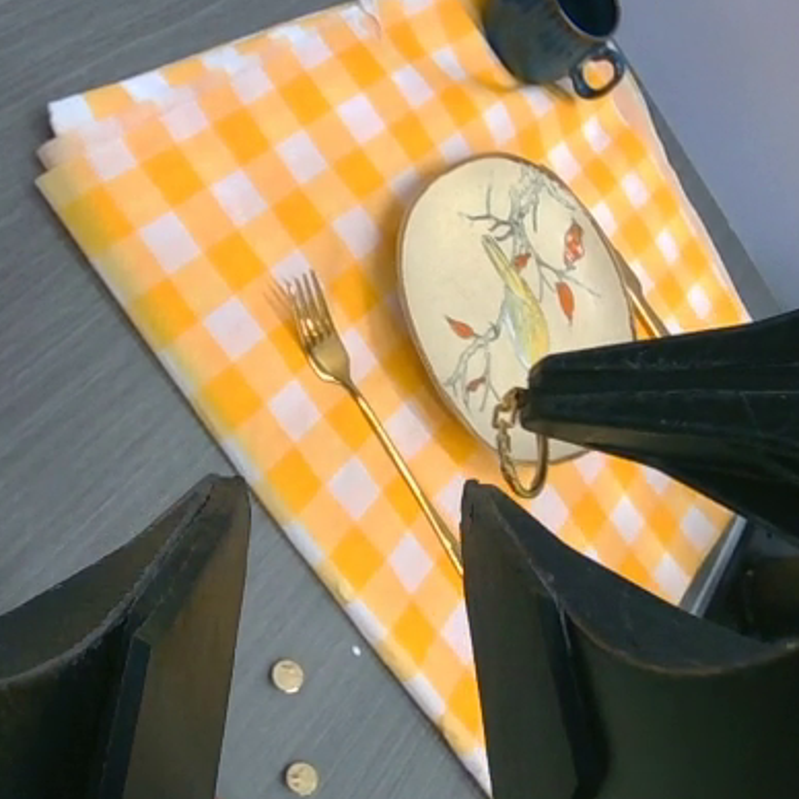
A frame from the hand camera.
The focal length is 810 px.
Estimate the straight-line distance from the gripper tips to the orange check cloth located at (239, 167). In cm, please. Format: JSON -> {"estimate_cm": 31.8}
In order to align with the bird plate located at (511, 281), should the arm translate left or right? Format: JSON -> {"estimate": "right"}
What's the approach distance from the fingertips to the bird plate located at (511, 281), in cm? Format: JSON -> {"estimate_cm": 30.2}
